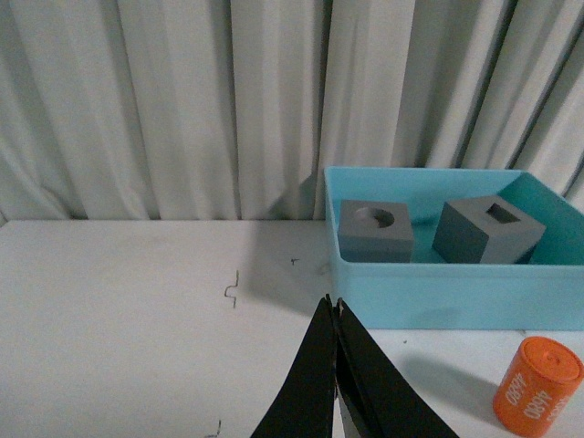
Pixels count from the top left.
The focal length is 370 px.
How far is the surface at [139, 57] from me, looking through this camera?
17.5 in.

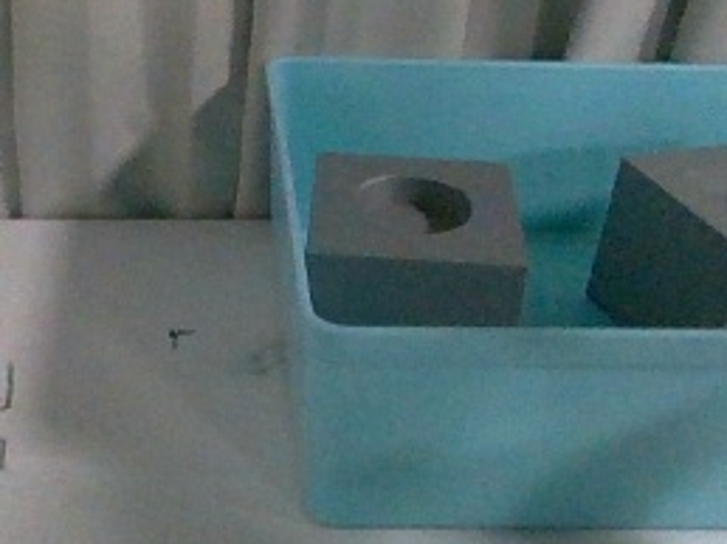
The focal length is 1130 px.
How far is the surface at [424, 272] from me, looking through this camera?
17.7 in.

